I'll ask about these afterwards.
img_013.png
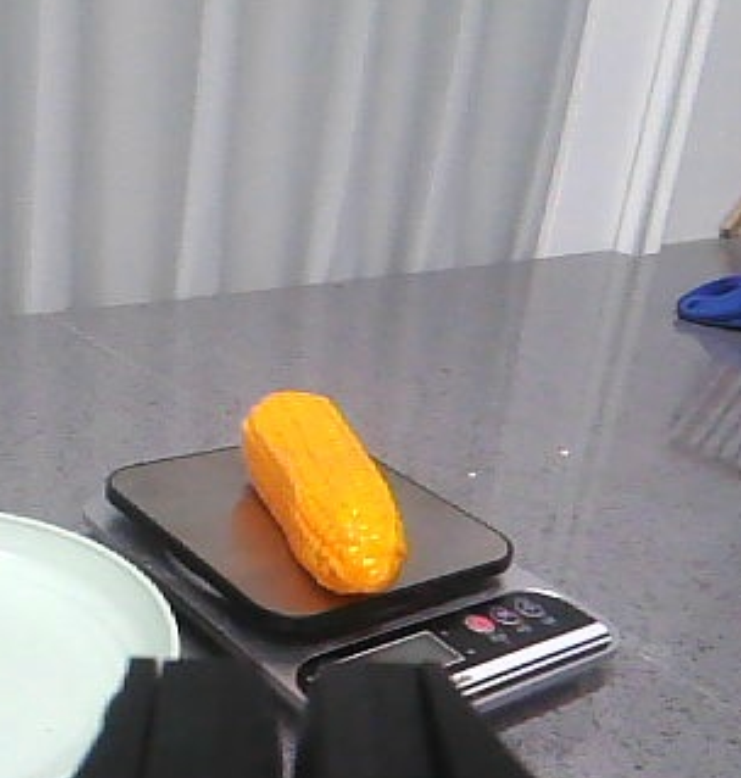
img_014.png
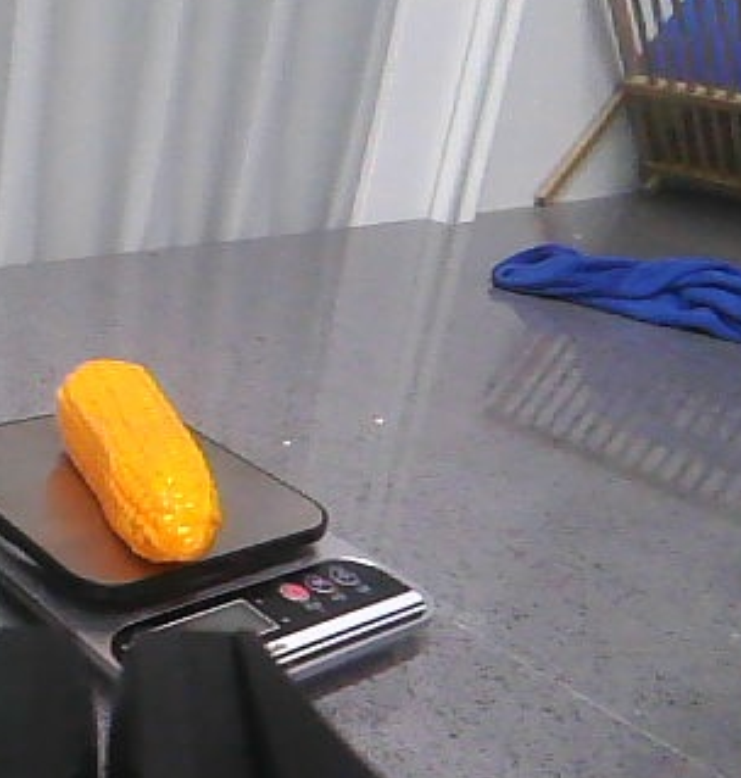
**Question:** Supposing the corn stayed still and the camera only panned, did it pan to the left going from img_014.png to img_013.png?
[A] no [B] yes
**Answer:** [B]

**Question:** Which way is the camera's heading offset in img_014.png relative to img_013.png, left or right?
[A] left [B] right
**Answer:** [B]

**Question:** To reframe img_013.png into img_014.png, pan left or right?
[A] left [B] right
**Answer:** [B]

